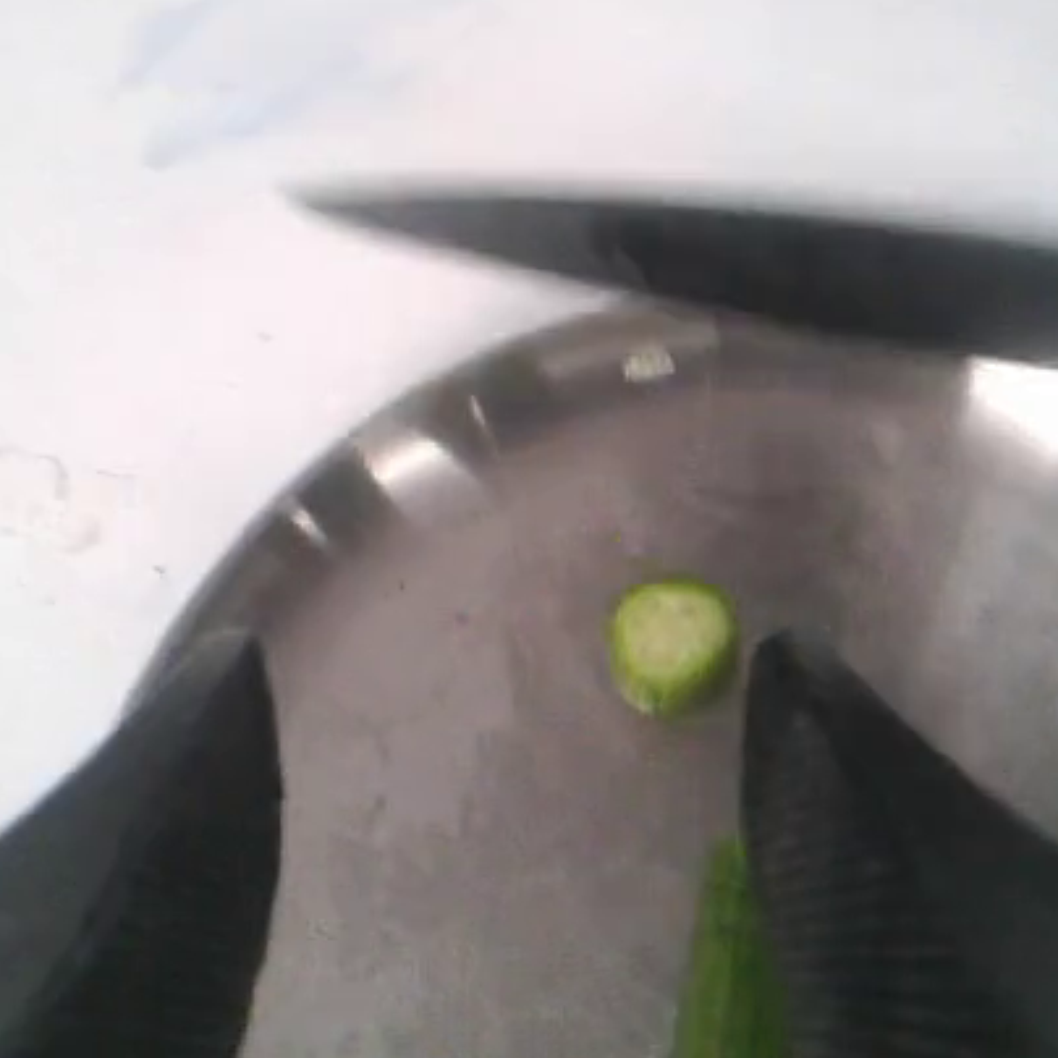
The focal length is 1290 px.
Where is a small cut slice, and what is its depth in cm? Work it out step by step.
Pixel: (666, 642)
Edge pixels: (674, 580), (674, 716)
Span in pixels = 716 - 580 = 136 px
True span ≈ 2.5 cm
Distance = focal length × true span / span in pixels = 1290 × 2.5 / 136 = 23.7 cm
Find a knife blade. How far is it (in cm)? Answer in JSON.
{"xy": [836, 273], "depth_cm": 28.2}
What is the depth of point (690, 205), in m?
0.300
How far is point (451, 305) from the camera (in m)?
0.301
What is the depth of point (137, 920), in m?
0.079
